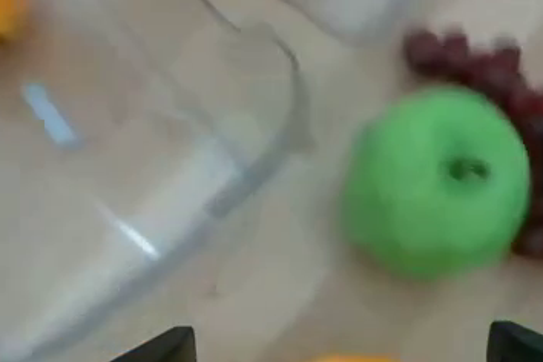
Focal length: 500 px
Assuming x increases rightward, does the green apple have a smaller x-coordinate than the image's centre pixel? Answer: no
Measuring sideways from the green apple, which edge of the frame, left or right, could a ruler reach in the shortest distance? Answer: right
